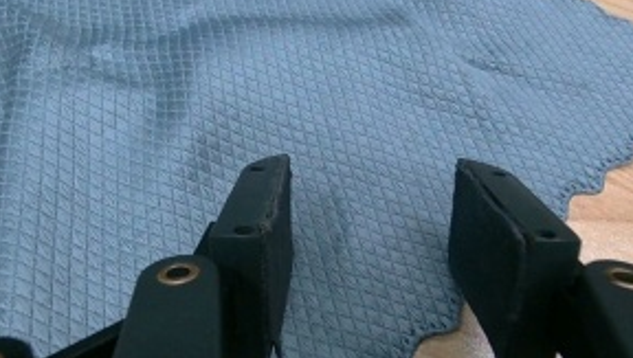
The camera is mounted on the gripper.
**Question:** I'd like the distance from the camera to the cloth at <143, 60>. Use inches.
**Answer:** Roughly 5.4 inches.

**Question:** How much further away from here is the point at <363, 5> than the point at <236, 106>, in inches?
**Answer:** Roughly 0.8 inches.

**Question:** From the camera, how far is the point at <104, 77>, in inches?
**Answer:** Roughly 5.3 inches.

